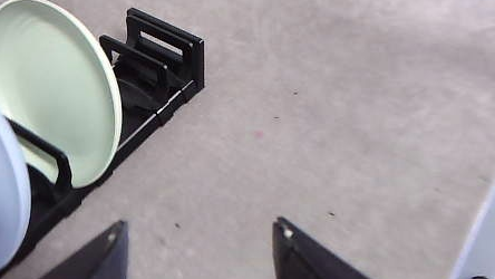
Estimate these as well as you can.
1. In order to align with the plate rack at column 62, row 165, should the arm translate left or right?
left
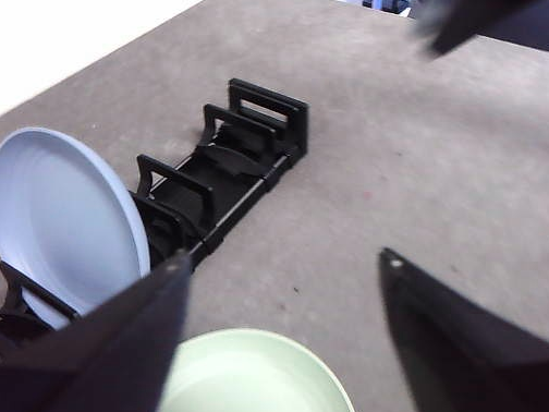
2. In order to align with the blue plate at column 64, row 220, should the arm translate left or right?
left
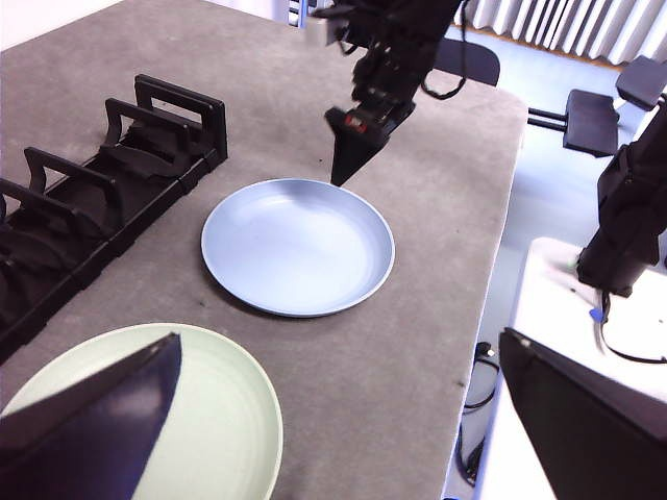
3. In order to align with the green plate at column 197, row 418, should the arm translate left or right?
left
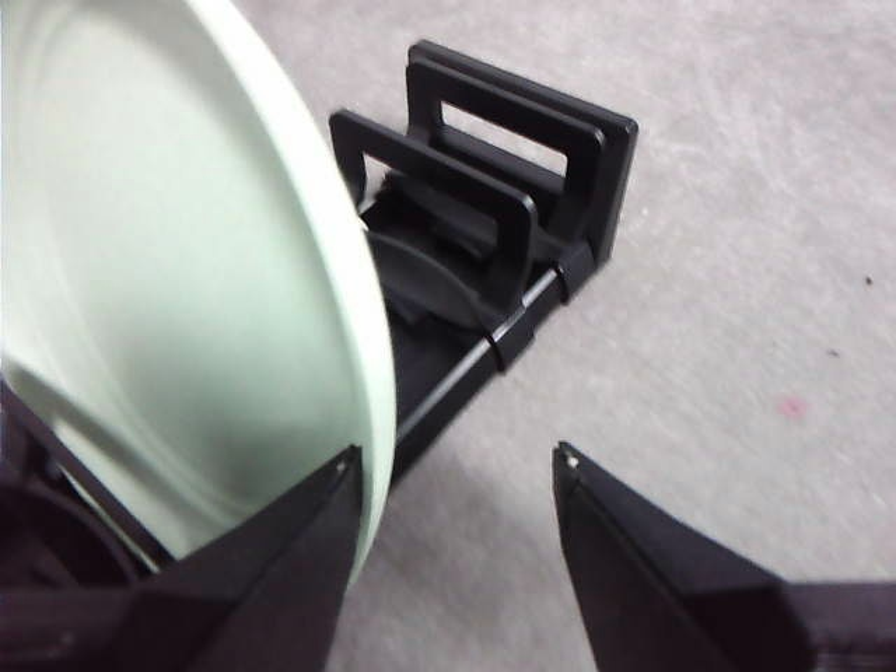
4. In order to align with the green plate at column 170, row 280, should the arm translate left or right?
left
